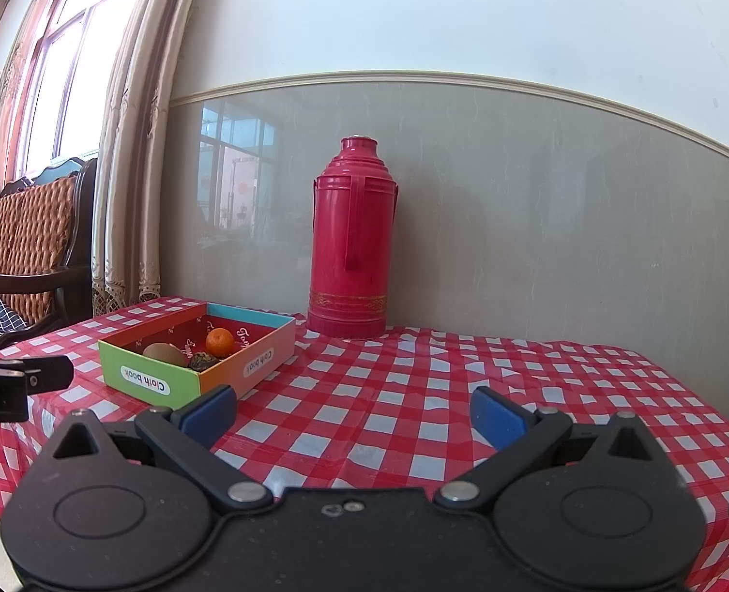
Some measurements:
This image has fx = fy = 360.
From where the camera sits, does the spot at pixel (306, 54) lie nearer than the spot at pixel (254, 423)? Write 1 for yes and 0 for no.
0
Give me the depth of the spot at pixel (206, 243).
Roughly 834 millimetres from the viewpoint.
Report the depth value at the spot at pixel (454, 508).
The camera is 51 millimetres from the spot at pixel (454, 508).
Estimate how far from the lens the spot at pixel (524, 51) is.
About 613 millimetres from the camera.
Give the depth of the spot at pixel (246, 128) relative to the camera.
Roughly 771 millimetres.
